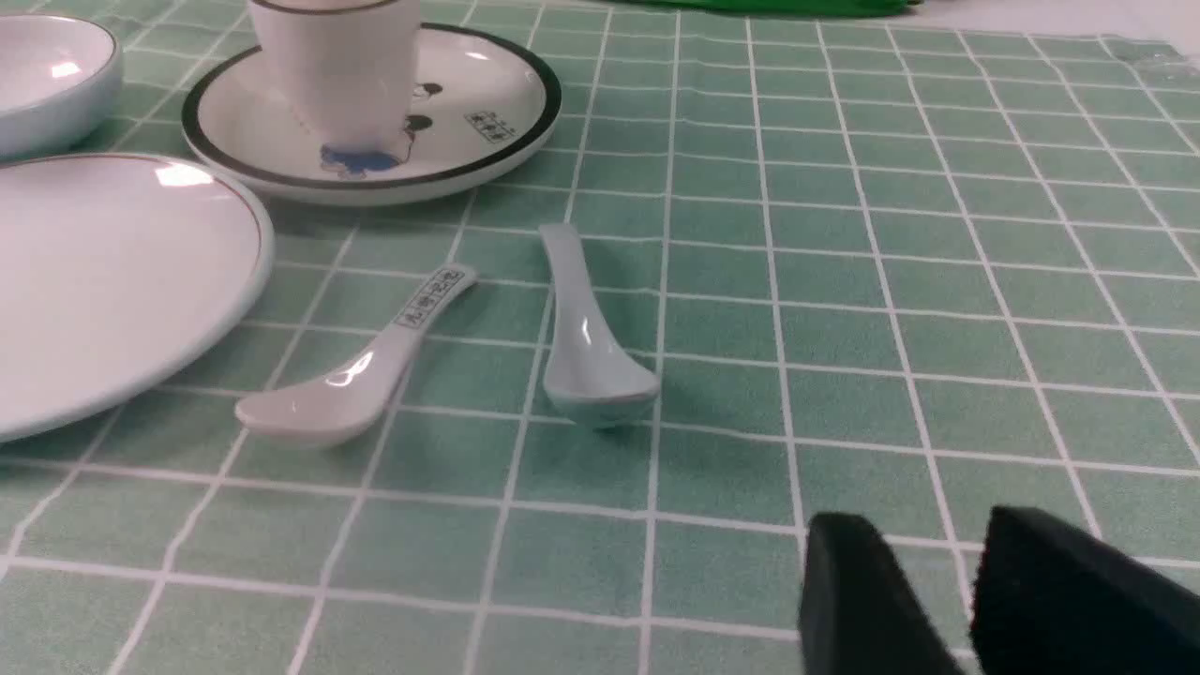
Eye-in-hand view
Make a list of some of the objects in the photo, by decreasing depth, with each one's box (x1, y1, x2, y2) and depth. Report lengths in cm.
1. white plate: [183, 23, 562, 205], 47.6 cm
2. white bowl: [0, 14, 123, 160], 45.4 cm
3. white cup: [249, 0, 420, 153], 38.7 cm
4. white plate: [0, 154, 274, 441], 35.2 cm
5. white ceramic spoon: [540, 224, 660, 428], 30.9 cm
6. white ceramic spoon: [235, 264, 477, 446], 29.0 cm

